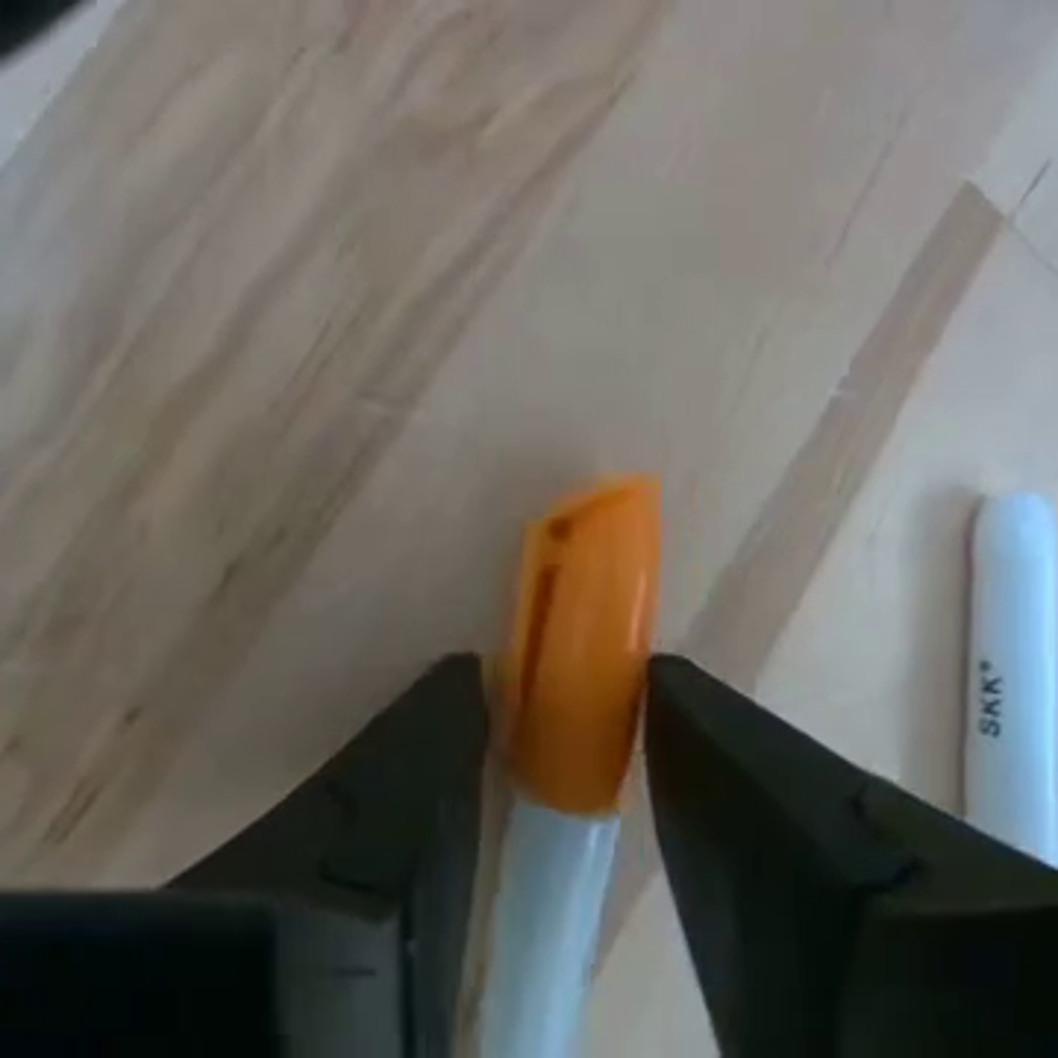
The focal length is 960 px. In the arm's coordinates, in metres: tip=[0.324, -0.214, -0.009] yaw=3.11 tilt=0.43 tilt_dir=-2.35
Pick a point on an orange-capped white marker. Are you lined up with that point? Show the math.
Orange-capped white marker: pixel (574, 662)
Spot straight below the gripper: (567, 705)
Offset right in the picture ≈ -0.005 m
Offset up in the picture ≈ 0.008 m
Picture right, in the arm's axes = (cos(yaw), sin(yaw)) = (cos(3.11), sin(3.11)) = (-1.000, 0.032)
Picture up, in the arm's axes = (-sin(yaw), cos(yaw)) = (-0.032, -1.000)
Move = offset right × picture right + offset up × picture up = -0.005 × (-1.000, 0.032) + 0.008 × (-0.032, -1.000) = (0.005, -0.008) m
New position = tip + move = (0.324, -0.214) + (0.005, -0.008) = (0.329, -0.222) m
Length of the move = √(0.005² + (-0.008)²) = 0.009 m
Lined up (within 0.02 m)? 0.009 < 0.02, so yes
